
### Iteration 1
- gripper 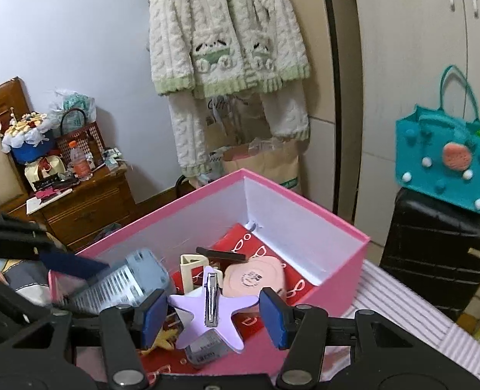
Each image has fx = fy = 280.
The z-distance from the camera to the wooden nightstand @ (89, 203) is 106.2 centimeters.
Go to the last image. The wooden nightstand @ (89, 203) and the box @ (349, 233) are 107.5 centimeters apart.

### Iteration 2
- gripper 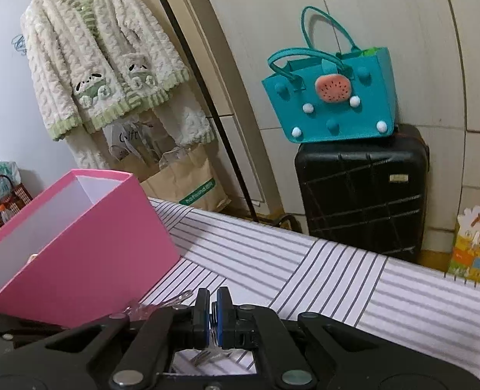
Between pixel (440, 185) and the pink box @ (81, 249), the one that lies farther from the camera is pixel (440, 185).
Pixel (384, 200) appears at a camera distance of 65.4 centimeters.
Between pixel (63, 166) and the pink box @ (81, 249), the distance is 142.4 centimeters.

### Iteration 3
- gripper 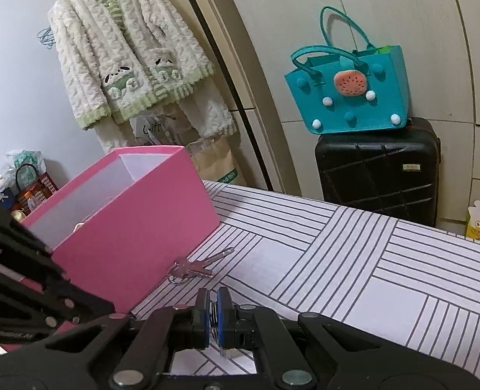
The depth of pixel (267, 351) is 6.4 centimeters.
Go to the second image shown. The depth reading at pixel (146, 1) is 93.2 centimeters.
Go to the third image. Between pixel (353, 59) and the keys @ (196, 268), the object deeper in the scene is pixel (353, 59).
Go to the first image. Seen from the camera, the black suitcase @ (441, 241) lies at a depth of 62.7 centimeters.
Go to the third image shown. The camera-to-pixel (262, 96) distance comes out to 121.0 centimeters.
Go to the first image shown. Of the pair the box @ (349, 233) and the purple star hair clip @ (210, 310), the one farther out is the box.
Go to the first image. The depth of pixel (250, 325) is 28.8 centimeters.
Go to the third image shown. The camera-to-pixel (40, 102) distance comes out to 118.8 centimeters.
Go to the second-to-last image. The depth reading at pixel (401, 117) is 71.9 centimeters.
